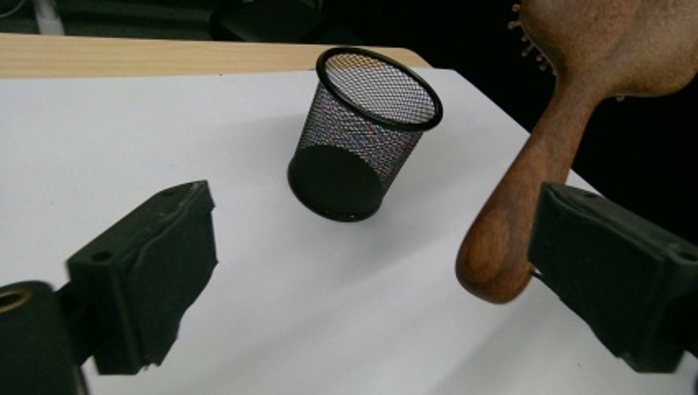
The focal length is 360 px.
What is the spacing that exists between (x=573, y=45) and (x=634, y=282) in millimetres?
129

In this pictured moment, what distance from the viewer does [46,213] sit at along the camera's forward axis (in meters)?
0.203

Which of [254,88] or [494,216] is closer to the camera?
[494,216]

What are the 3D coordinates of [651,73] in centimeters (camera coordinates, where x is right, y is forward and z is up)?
(12.8, 15.0, 5.3)

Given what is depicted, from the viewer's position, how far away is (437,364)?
227 mm

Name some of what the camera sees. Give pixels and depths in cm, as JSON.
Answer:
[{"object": "upright cup", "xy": [362, 140], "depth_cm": 22.3}]

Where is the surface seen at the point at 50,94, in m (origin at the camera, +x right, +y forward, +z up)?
(-0.221, 0.262, 0.076)

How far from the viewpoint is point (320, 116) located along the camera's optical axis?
235 mm

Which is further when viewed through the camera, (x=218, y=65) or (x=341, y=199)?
(x=218, y=65)

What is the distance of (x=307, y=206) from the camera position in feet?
0.901

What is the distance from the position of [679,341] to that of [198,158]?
27.6 cm

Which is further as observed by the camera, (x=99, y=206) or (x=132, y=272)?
(x=99, y=206)

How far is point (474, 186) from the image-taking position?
377 millimetres

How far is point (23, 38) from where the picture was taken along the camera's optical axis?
0.318 meters

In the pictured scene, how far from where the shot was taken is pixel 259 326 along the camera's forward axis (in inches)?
7.98

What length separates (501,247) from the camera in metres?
0.136

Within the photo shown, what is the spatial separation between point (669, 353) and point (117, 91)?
13.84 inches

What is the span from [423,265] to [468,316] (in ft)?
0.158
